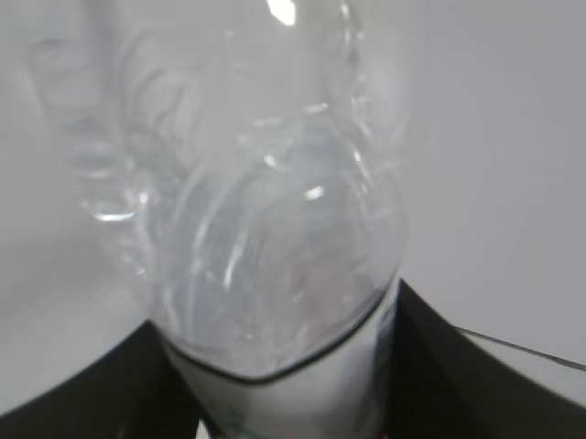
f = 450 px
Query: Which of the spot at pixel (x=406, y=59) and the spot at pixel (x=550, y=95) is the camera farther from?
Result: The spot at pixel (x=406, y=59)
Query: How much distance separates the camera from the spot at pixel (x=440, y=33)? Round it. Don't use digits.
Result: Thirty centimetres
Query: Could you tell me how far apart the spot at pixel (x=466, y=157) and the spot at pixel (x=406, y=59) really are? Round it. Don't use digits.
Result: Eight centimetres
